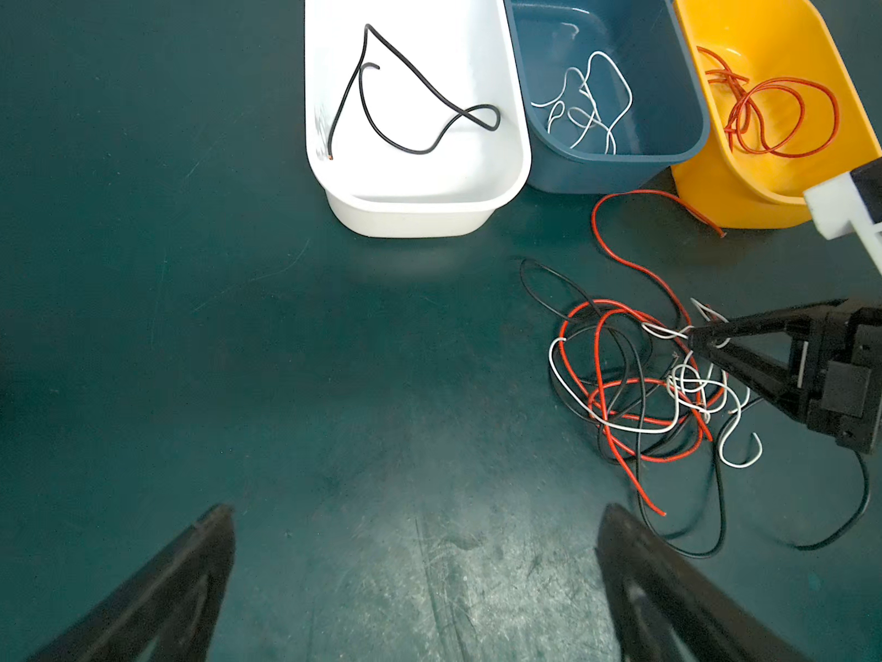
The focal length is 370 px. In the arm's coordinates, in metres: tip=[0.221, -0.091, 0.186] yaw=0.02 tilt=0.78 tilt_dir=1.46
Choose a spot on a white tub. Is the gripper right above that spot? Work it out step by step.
White tub: pixel (469, 189)
Going straight down, the gripper lands at: (376, 475)
Error right in the image ≈ 0.076 m
Error up in the image ≈ 0.221 m
Image right, in the arm's axes = (cos(yaw), sin(yaw)) = (cos(0.02), sin(0.02)) = (1.000, 0.020)
Image up, in the arm's axes = (-sin(yaw), cos(yaw)) = (-0.020, 1.000)
Move = error right * image right + error up * image up = 0.076 * (1.000, 0.020) + 0.221 * (-0.020, 1.000) = (0.072, 0.223) m
Goal = tip + move = (0.221, -0.091) + (0.072, 0.223) = (0.293, 0.132) m
Length of the move = sqrt(0.072^2 + 0.223^2) = 0.234 m
Lined up (within 0.02 m)? 0.234 >= 0.02, so no
